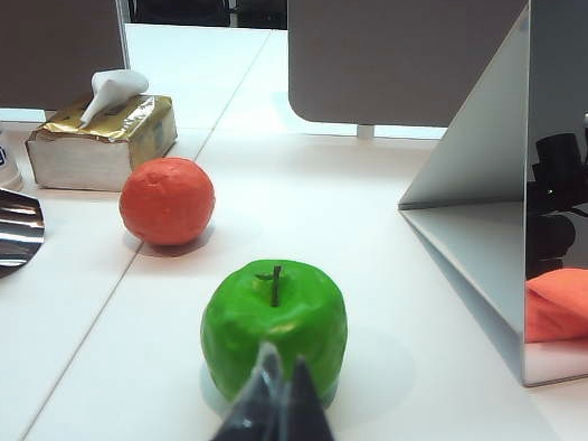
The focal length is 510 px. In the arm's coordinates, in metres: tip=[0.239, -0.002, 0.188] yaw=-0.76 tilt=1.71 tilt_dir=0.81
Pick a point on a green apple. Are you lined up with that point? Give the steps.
Green apple: at (284, 303)
Where the gripper would land if it went straight down: below the picture
Offset right in the picture ≈ -0.015 m
Offset up in the picture ≈ 0.151 m
Picture right, in the arm's axes = (cos(yaw), sin(yaw)) = (cos(-0.76), sin(-0.76)) = (0.725, -0.689)
Picture up, in the arm's axes = (-sin(yaw), cos(yaw)) = (0.689, 0.725)
Move = offset right * picture right + offset up * picture up = -0.015 * (0.725, -0.689) + 0.151 * (0.689, 0.725) = (0.093, 0.120) m
Target = tip + move = (0.239, -0.002) + (0.093, 0.120) = (0.332, 0.118) m
Length of the move = sqrt(0.093^2 + 0.120^2) = 0.152 m
Lined up (within 0.02 m)? 0.152 >= 0.02, so no
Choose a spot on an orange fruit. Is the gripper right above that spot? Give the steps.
Orange fruit: at (168, 199)
Where the gripper would land if it went straight down: below the picture
Offset right in the picture ≈ -0.115 m
Offset up in the picture ≈ 0.278 m
Picture right, in the arm's axes = (cos(yaw), sin(yaw)) = (cos(-0.76), sin(-0.76)) = (0.725, -0.689)
Picture up, in the arm's axes = (-sin(yaw), cos(yaw)) = (0.689, 0.725)
Move = offset right * picture right + offset up * picture up = -0.115 * (0.725, -0.689) + 0.278 * (0.689, 0.725) = (0.108, 0.281) m
Target = tip + move = (0.239, -0.002) + (0.108, 0.281) = (0.347, 0.279) m
Length of the move = sqrt(0.108^2 + 0.281^2) = 0.301 m
Lined up (within 0.02 m)? 0.301 >= 0.02, so no
